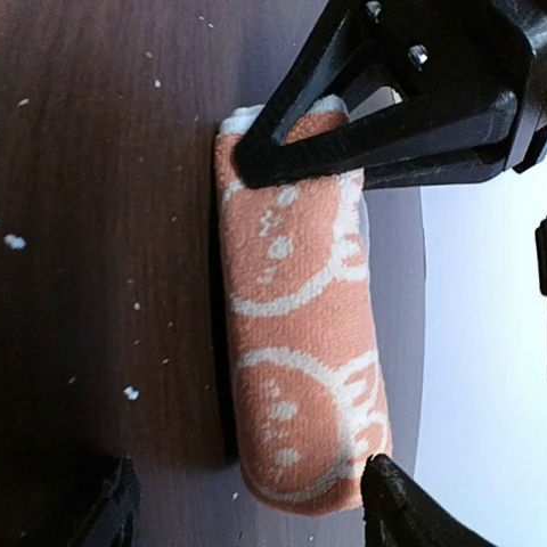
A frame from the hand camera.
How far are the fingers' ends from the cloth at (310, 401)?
roughly 2.6cm
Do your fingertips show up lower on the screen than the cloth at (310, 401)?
yes
